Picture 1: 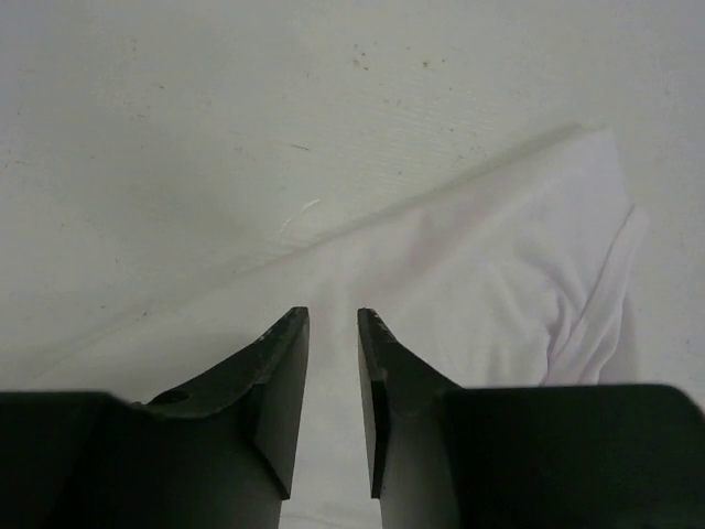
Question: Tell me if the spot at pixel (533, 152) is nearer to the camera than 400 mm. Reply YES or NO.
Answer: YES

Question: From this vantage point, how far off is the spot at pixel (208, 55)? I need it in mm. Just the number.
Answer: 226

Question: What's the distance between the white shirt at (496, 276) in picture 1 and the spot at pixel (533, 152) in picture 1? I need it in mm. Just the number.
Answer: 87

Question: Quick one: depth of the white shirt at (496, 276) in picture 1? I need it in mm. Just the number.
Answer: 251

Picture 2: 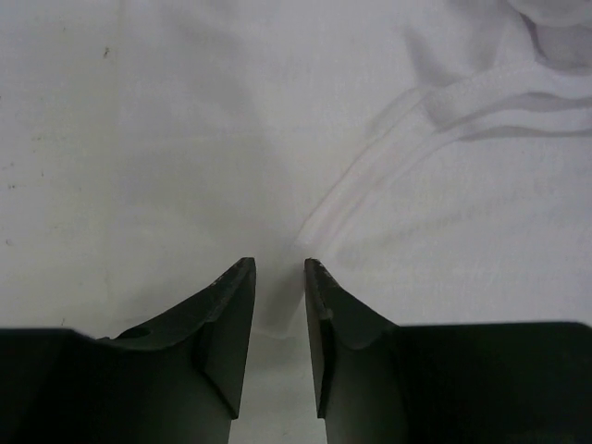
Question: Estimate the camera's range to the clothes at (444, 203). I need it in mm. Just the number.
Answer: 167

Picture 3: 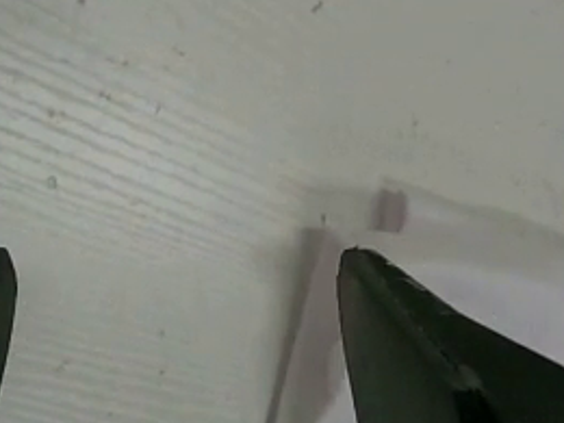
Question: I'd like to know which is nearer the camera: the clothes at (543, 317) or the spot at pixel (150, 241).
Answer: spot at pixel (150, 241)

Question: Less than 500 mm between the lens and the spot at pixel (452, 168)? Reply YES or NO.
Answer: YES

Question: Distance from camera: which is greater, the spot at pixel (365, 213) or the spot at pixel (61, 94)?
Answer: spot at pixel (365, 213)

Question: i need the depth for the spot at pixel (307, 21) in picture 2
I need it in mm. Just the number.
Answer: 169

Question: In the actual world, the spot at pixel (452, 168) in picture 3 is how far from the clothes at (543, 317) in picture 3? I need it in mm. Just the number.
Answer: 78

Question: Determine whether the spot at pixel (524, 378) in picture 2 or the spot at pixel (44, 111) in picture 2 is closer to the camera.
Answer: spot at pixel (524, 378) in picture 2

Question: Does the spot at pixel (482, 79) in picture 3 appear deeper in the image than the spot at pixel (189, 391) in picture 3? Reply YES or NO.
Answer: YES

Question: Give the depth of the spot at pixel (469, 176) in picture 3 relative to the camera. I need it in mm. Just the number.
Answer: 304

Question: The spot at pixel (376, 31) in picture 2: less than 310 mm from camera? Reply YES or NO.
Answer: YES

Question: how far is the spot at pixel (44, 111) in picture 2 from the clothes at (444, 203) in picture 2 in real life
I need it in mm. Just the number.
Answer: 194

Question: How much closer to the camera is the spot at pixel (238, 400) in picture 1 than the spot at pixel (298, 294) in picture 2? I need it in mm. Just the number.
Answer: 97

